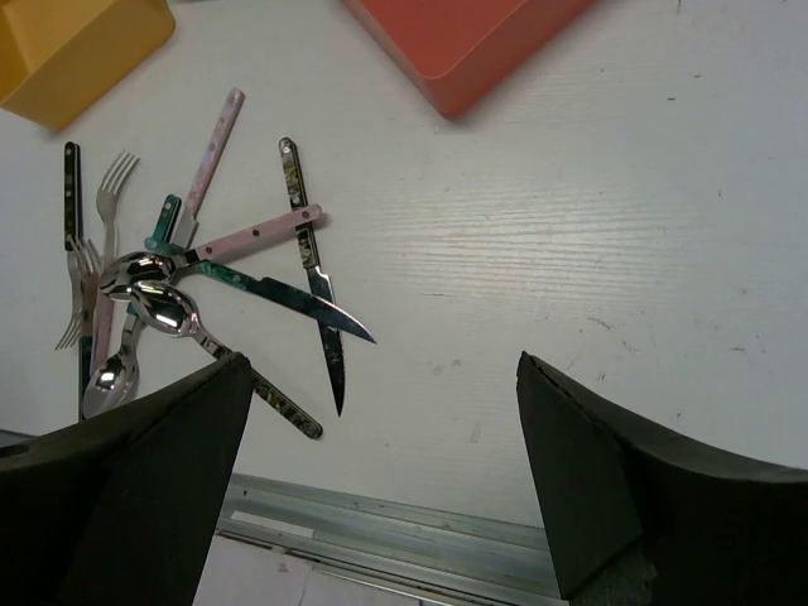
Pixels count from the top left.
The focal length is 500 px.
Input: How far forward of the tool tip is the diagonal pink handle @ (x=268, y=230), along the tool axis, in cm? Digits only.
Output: 22.2
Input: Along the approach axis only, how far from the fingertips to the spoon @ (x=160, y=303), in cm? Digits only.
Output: 18.7
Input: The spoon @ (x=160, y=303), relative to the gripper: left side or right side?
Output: left
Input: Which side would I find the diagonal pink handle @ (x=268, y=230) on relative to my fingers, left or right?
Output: left
